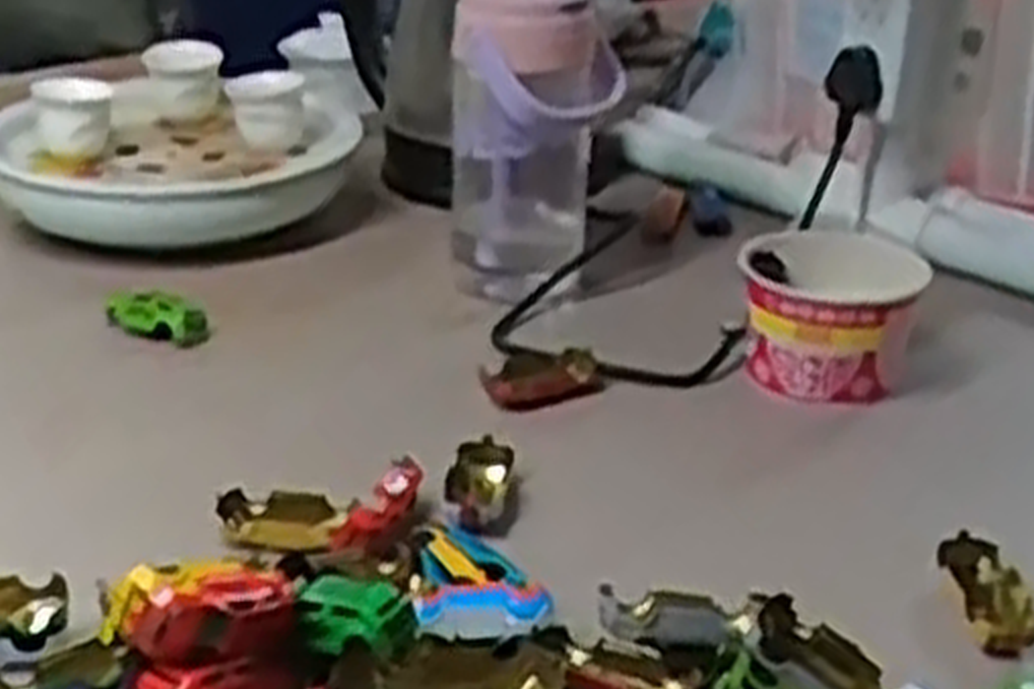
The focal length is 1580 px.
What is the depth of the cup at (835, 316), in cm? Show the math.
Opposite edges: (741, 274), (934, 274)
True size ≈ 10.2 cm
Apparent size = 934 − 741 = 193 px
Depth = focal length × true size ÷ apparent size = 1580 × 10.2 ÷ 193 = 83.5 cm
